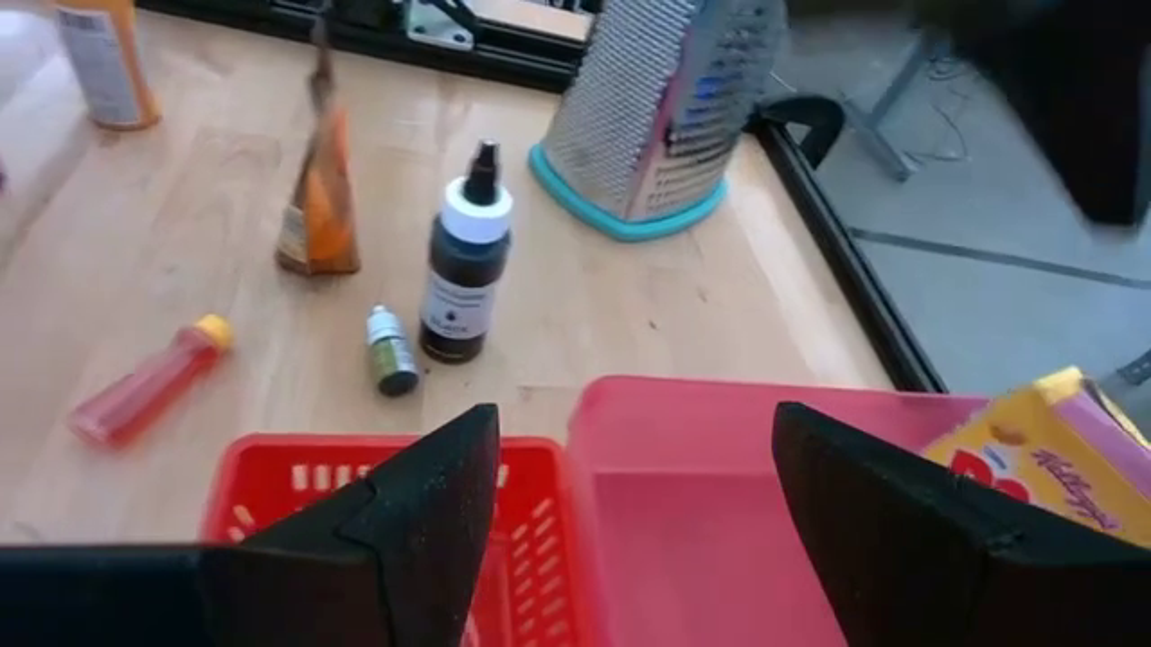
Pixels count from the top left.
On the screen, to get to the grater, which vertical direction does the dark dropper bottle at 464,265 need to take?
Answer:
up
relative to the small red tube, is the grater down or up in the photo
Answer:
up
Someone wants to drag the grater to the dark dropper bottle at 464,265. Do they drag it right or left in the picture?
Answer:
left
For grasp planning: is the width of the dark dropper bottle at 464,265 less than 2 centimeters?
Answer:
No.
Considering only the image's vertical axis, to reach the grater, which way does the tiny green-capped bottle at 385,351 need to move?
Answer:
up
